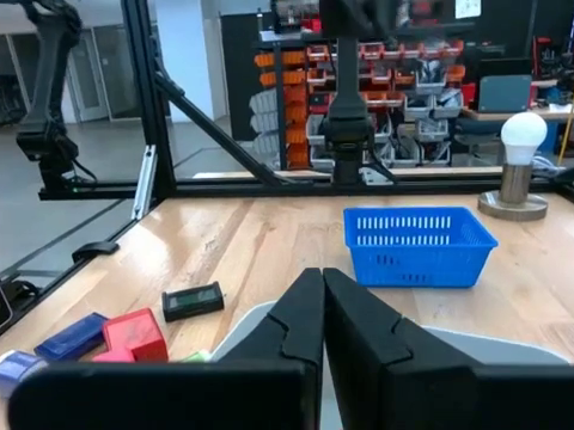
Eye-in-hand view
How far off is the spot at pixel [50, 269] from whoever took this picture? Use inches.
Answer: 86.6 in
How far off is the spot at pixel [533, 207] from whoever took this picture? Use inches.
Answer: 22.8 in
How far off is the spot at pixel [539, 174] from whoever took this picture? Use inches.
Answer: 27.1 in
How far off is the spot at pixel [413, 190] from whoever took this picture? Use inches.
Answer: 27.5 in
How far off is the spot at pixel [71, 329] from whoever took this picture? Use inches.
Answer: 13.9 in
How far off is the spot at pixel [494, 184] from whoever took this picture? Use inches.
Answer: 27.2 in
